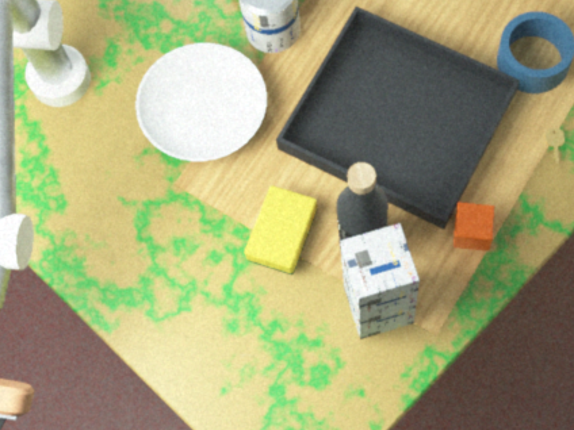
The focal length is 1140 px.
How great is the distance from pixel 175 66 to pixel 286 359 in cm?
41.8

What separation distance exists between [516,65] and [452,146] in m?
0.133

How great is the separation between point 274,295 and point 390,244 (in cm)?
23.7

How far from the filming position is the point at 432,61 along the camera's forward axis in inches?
59.43

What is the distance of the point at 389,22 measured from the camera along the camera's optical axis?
150.2 centimetres

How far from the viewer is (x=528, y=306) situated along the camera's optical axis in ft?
7.089

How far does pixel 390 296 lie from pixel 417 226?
8.22 inches

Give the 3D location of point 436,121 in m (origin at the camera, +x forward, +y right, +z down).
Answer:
(1.479, 0.196, -0.123)

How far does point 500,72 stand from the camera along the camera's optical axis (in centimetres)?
146.5

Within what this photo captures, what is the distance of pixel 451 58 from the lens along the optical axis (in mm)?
1494

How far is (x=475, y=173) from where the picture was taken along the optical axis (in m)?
1.453

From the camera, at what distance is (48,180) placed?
149.5 centimetres

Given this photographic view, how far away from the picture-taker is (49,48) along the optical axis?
138.8 cm

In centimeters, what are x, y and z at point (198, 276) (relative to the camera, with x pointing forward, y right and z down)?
(143.6, -11.0, 7.7)
